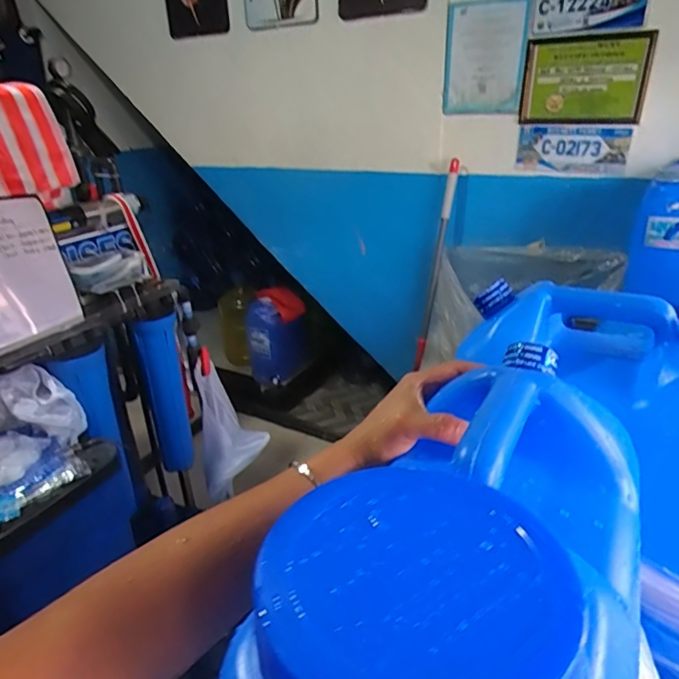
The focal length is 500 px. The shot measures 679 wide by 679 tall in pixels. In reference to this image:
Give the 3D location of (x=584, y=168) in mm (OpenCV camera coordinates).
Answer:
(745, -521, 1526)

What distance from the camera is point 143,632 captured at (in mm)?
294

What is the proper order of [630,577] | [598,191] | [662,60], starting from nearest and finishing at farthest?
[630,577], [662,60], [598,191]

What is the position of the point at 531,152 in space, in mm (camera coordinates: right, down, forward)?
(607, -592, 1587)

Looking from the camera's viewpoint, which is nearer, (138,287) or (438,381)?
(438,381)

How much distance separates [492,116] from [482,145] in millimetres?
90

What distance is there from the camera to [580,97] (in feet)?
4.83

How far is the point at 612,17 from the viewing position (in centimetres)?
136.5

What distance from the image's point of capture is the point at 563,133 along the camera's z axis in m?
1.53

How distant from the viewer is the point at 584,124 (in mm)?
1486

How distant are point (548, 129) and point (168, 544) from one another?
1627 mm

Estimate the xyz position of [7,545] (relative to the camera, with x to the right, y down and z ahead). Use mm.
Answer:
(-622, 386, 941)

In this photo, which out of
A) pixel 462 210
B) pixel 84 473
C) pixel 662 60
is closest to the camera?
pixel 84 473

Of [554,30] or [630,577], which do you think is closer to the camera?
[630,577]

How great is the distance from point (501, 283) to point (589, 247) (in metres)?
1.25

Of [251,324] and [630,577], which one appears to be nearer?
[630,577]

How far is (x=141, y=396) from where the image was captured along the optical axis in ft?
5.75

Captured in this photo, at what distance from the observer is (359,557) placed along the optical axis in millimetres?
193

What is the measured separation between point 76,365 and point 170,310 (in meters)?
0.32

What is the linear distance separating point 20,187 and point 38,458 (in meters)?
0.65

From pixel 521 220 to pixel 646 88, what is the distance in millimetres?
474

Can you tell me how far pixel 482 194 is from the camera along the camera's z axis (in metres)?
1.68

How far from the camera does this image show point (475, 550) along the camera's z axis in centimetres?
19.3
